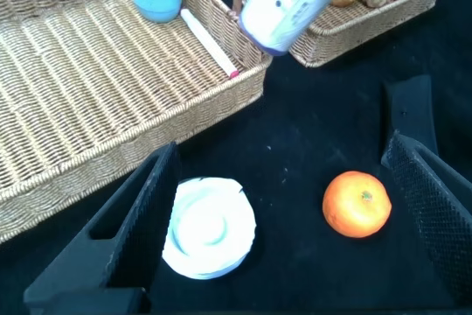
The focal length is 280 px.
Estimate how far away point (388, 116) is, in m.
0.41
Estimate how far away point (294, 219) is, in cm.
33.4
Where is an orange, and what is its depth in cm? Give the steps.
Location: (357, 204)
Edge pixels: (332, 180), (380, 228)
Apparent span = √((380 - 332)² + (228 - 180)²) = 68 px
True span ≈ 7.3 cm
Distance from the camera = focal length · true span / apparent span = 280 · 7.3 / 68 = 30.1 cm
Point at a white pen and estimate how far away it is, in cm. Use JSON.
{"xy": [208, 44], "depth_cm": 41.8}
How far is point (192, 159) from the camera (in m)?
0.35
